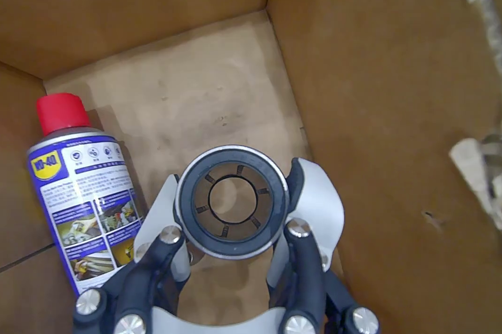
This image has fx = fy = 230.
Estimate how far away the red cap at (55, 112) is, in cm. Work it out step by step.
Physical size ≈ 3.1 cm
Edge pixels: (39, 116), (83, 107)
Size in pixels = √((83 − 39)² + (116 − 107)²) = 45 px
Depth = focal length × physical size / size in pixels = 230 × 3.1 / 45 = 15.8 cm
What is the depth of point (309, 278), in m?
0.071
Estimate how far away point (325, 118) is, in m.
0.155
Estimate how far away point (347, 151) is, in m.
0.139
